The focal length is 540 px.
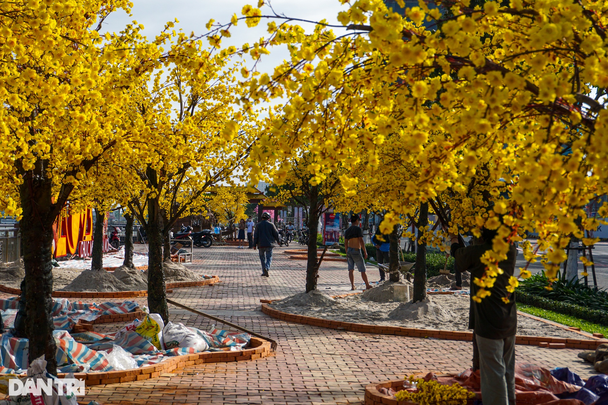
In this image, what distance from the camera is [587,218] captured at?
2.47 metres

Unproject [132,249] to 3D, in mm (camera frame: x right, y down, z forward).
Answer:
(-4383, 1210, 13750)

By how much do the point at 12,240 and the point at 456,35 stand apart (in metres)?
15.0

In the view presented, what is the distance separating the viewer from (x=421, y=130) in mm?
2834

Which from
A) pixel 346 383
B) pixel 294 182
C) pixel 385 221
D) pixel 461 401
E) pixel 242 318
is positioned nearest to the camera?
pixel 385 221

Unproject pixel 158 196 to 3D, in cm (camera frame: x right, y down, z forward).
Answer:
(-196, -7, 723)

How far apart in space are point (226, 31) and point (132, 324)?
457 centimetres

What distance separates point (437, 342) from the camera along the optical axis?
730 cm

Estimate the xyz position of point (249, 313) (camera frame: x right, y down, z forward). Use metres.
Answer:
(-0.93, 1.89, 9.14)

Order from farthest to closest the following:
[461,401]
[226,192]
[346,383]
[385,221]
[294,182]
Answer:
[226,192], [294,182], [346,383], [461,401], [385,221]

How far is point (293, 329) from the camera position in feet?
26.2

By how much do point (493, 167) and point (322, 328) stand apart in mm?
5460

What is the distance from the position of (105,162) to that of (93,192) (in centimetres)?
319

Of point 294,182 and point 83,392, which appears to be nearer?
point 83,392

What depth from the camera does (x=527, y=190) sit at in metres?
2.29

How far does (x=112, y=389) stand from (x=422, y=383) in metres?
2.68

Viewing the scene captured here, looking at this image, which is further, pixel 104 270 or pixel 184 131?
pixel 104 270

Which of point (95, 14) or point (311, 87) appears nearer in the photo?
point (311, 87)

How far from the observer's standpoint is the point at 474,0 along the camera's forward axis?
1783cm

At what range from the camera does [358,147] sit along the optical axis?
324cm

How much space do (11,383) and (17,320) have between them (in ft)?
8.00

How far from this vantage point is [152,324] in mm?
6238

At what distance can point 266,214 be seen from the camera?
15055 mm
